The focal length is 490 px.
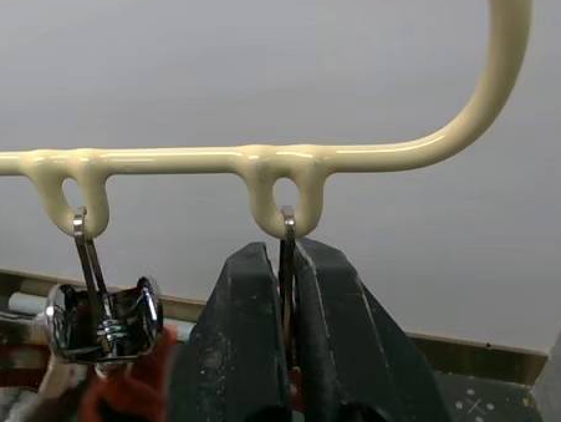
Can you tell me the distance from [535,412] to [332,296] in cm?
107.0

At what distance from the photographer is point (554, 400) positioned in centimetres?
89.7

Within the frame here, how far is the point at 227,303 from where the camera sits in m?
0.07

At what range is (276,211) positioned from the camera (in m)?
0.10

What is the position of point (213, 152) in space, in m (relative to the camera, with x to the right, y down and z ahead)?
(-0.014, -0.012, 0.100)

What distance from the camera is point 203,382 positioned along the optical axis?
63 mm

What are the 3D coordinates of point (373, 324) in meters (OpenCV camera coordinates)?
(0.013, 0.016, 0.072)

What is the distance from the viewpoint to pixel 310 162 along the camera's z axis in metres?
0.10

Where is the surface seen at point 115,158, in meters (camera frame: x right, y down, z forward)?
(-0.038, -0.012, 0.108)

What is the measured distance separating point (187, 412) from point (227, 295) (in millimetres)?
21

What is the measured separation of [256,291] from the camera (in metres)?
0.08

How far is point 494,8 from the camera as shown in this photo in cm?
7.6

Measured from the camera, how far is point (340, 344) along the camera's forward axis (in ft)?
0.22

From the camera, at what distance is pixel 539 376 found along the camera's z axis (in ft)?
3.11
